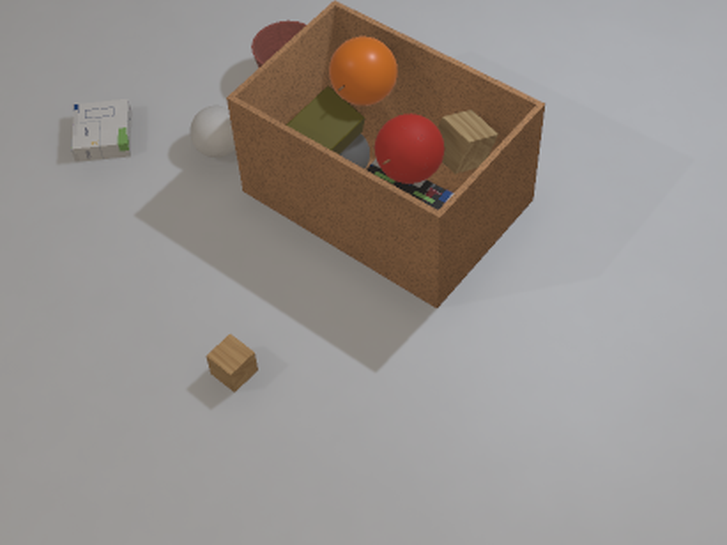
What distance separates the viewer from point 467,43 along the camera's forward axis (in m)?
1.672

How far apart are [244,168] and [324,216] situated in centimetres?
12.5

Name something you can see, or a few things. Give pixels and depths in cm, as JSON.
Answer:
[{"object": "cube", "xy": [466, 140], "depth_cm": 138.3}, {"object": "ball", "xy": [213, 131], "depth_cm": 151.6}, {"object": "block", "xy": [232, 363], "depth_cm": 133.9}, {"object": "box", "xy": [101, 130], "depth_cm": 156.7}]

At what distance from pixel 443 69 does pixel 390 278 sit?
0.827ft

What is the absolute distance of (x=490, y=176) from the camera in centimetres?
134.4

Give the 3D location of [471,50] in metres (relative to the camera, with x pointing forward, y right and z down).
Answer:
(1.664, 0.146, -0.301)

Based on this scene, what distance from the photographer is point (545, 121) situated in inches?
62.35

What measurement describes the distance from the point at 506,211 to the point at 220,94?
440 mm

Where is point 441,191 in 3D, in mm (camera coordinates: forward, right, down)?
(1416, 90, -93)

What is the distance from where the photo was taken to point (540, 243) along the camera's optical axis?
147.0 cm

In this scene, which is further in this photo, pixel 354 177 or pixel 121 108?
pixel 121 108

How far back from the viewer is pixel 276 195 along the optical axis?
148.1 cm

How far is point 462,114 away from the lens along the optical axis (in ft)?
4.651

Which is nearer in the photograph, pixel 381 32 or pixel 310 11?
pixel 381 32

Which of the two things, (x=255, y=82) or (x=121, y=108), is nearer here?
(x=255, y=82)

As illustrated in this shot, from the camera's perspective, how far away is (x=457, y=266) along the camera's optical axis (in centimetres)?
140.2

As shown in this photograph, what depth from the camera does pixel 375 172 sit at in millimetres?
1437

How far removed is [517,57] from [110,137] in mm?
553
